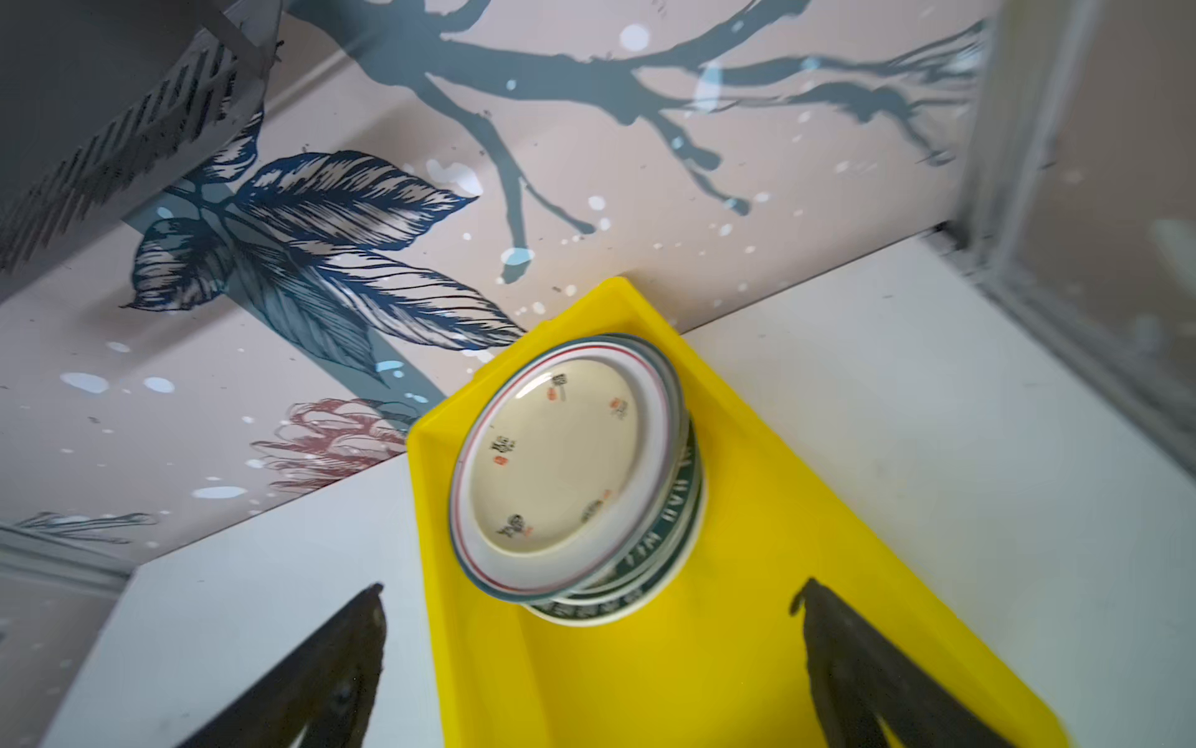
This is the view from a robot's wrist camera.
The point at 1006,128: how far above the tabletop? 7.3 centimeters
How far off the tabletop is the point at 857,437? 0.0 centimeters
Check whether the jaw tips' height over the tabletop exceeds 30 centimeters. No
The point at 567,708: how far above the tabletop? 0.0 centimeters
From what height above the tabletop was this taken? 33.0 centimeters
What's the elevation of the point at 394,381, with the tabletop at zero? 8.2 centimeters
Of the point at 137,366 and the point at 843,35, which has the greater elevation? The point at 137,366
